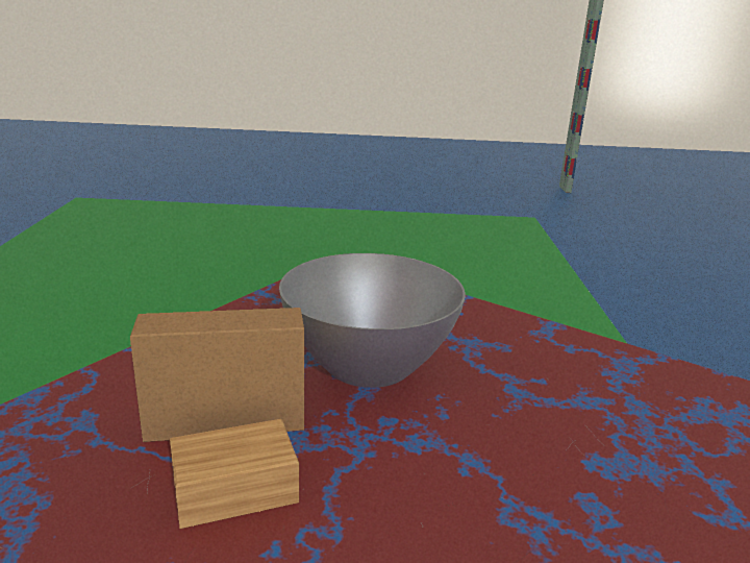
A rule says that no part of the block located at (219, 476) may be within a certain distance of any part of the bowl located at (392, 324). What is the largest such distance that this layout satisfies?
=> 5.5 cm.
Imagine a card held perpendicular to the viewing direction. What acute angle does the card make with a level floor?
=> 67°.
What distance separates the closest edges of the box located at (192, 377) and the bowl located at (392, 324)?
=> 0.6 cm.
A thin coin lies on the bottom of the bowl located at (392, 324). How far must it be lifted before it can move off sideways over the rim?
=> 4.9 cm.
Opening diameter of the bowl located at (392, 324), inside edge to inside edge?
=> 11.2 cm.
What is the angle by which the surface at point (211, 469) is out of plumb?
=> 90°.
